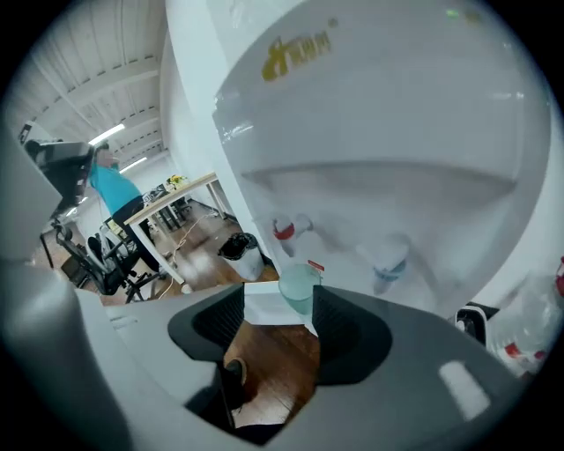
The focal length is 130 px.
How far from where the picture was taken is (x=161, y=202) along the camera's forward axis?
0.865 meters

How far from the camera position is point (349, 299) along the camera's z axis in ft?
0.203
